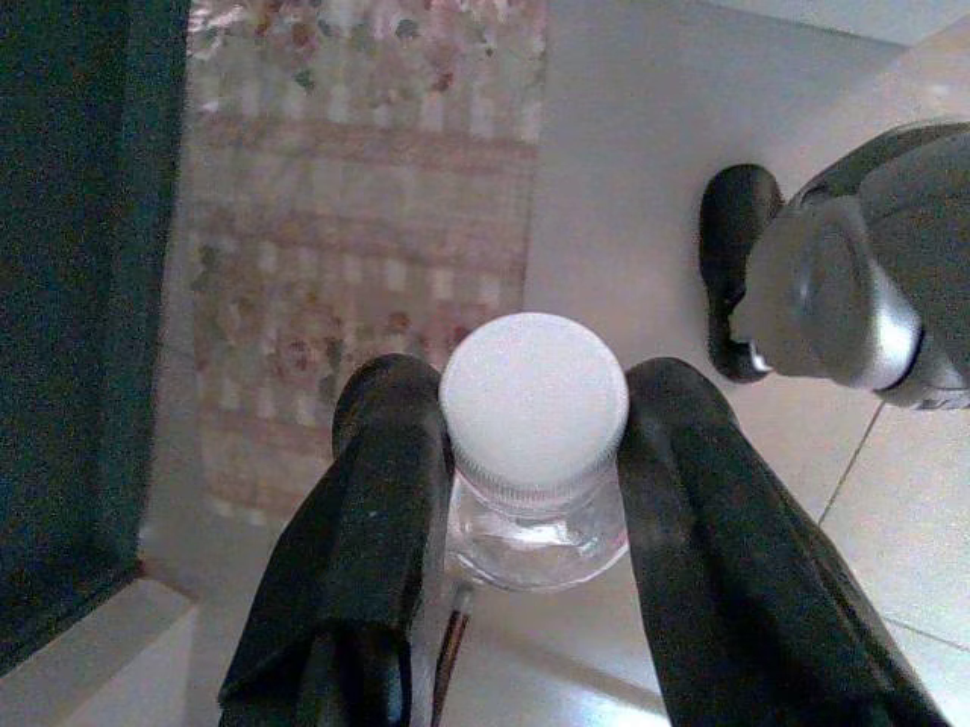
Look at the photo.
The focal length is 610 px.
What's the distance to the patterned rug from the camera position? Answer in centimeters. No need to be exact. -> Estimated at 63 cm.
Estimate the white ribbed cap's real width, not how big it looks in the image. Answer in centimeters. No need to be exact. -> 3 cm wide.
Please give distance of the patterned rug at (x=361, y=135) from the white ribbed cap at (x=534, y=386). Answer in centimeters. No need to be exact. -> I get 61 cm.
